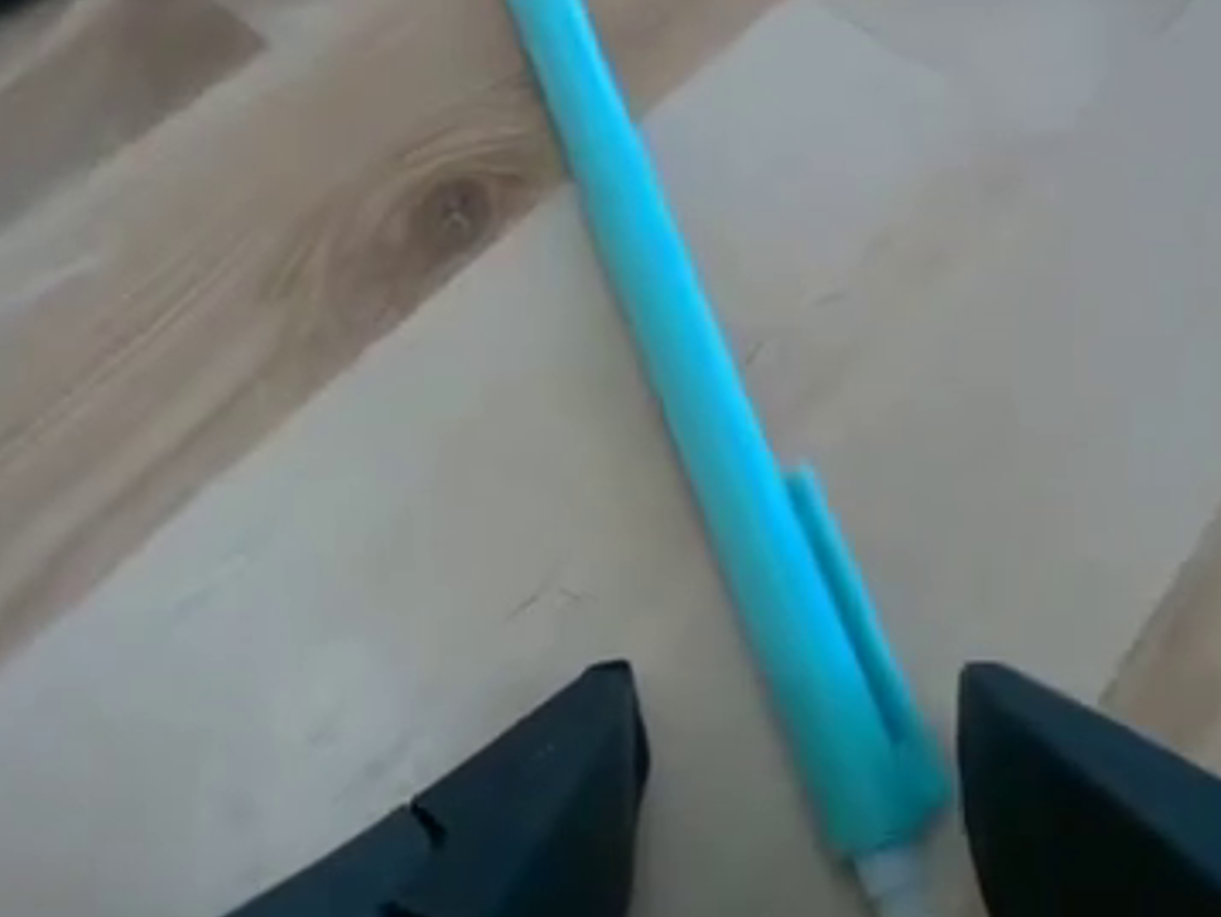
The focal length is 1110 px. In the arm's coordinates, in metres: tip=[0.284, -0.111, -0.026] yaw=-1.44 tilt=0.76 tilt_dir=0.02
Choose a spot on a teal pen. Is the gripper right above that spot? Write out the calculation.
Teal pen: at (685, 388)
Spot straight below the gripper: (800, 723)
Error right in the image ~ -0.014 m
Error up in the image ~ 0.026 m
Image right, in the arm's axes = (cos(yaw), sin(yaw)) = (cos(-1.44), sin(-1.44)) = (0.130, -0.991)
Image up, in the arm's axes = (-sin(yaw), cos(yaw)) = (0.991, 0.130)
Move = error right * image right + error up * image up = -0.014 * (0.130, -0.991) + 0.026 * (0.991, 0.130) = (0.024, 0.017) m
New position = tip + move = (0.284, -0.111) + (0.024, 0.017) = (0.308, -0.094) m
Distance to move = sqrt(0.024**2 + 0.017**2) = 0.029 m
Lined up (within 0.02 m)? 0.029 >= 0.02, so no
